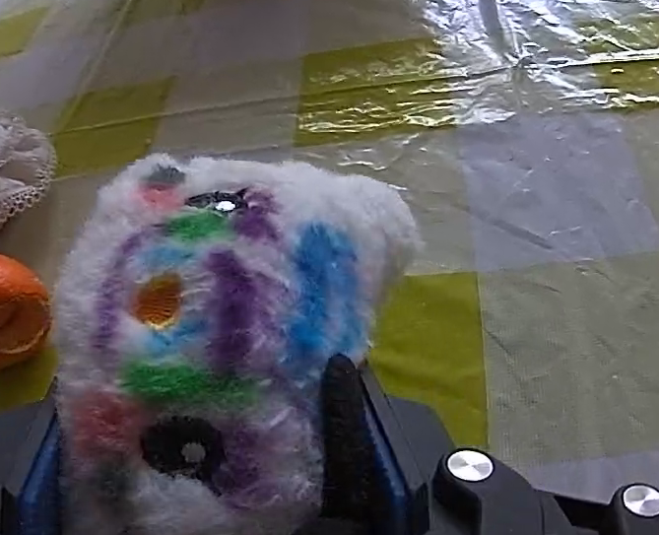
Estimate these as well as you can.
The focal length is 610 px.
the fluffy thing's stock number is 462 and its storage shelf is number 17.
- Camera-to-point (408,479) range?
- 8.3cm
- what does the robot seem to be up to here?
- it seems to be grasping a fluffy soft toy to pick it up or move it.
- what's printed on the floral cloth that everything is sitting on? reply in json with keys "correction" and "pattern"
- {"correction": "the cloth isn't floral", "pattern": "checks"}
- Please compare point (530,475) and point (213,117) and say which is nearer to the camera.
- Point (530,475)
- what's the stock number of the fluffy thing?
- it's 462
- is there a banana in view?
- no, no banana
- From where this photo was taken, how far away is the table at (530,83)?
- 20.1cm
